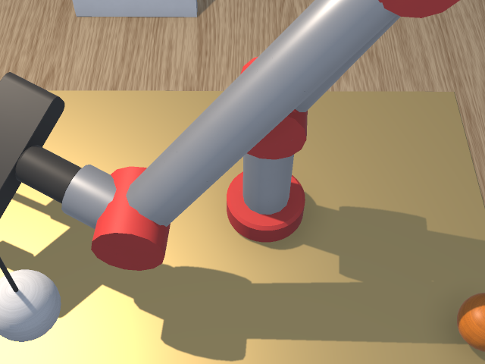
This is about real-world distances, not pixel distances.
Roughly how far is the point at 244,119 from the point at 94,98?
43.7 centimetres

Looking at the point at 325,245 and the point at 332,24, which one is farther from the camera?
the point at 325,245

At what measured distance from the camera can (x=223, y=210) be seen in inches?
33.61

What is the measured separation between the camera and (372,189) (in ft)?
2.871

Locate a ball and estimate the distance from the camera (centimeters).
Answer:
(28, 305), 50.7 centimeters

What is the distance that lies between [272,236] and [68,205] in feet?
0.837

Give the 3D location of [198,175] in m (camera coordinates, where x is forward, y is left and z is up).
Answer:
(0.626, 0.041, 0.006)

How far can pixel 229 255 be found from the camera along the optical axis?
815 mm

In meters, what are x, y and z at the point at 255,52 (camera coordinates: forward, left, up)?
(1.959, -0.039, 0.380)

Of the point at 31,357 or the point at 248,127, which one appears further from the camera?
the point at 31,357

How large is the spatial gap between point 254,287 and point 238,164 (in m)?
0.184

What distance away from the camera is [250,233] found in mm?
812

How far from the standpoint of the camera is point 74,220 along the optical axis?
33.18 inches

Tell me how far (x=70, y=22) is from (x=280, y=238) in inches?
57.00

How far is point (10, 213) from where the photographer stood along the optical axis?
0.848 meters

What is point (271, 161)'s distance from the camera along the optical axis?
0.725m

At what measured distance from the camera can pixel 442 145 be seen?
921mm

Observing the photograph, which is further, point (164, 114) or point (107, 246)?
point (164, 114)
